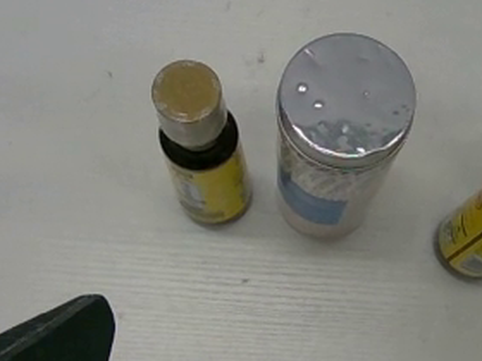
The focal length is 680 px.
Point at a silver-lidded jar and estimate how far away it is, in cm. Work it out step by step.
Location: (348, 86)
Edges: (279, 135), (407, 135)
Span in the image = 407 − 279 = 128 px
Physical span ≈ 5.2 cm
Distance from the camera = focal length × physical span ÷ span in the image = 680 × 5.2 ÷ 128 = 27.6 cm
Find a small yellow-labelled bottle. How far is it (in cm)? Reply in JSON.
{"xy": [198, 133], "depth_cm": 27.4}
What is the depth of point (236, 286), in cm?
39.9
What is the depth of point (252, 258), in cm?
40.3
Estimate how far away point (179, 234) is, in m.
0.40
